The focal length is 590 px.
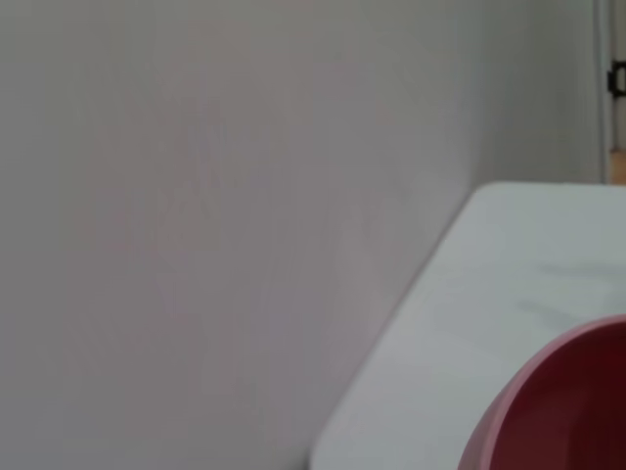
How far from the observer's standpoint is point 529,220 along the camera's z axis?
1.944 feet

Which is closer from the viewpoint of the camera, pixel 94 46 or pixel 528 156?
pixel 94 46

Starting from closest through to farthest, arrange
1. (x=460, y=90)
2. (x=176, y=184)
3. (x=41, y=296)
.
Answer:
(x=41, y=296) → (x=176, y=184) → (x=460, y=90)

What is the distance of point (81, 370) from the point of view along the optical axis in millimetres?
283

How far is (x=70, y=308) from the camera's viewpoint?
0.905 feet

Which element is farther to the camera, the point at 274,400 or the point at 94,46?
the point at 274,400

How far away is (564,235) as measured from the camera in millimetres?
558

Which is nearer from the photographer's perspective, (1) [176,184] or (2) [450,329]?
(1) [176,184]

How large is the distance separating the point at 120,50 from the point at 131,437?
0.636 ft

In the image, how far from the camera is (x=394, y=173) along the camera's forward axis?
522mm

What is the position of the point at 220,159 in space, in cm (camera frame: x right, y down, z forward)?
(-5.0, -4.6, 34.7)

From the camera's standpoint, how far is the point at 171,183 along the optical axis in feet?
1.047

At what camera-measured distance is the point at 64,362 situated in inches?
10.85

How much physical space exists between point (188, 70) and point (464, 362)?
299 millimetres

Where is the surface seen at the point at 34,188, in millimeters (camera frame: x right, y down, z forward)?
(-117, -21, 258)

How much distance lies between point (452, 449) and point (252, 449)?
13.4cm

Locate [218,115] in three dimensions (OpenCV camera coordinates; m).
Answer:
(-0.051, -0.071, 0.344)

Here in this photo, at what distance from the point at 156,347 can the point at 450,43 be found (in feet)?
1.417

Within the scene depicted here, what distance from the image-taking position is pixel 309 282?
42.8 centimetres

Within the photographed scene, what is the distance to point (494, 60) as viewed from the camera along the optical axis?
696 millimetres

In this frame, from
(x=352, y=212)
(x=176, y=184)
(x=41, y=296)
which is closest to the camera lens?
(x=41, y=296)

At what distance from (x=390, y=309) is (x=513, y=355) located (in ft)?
0.370
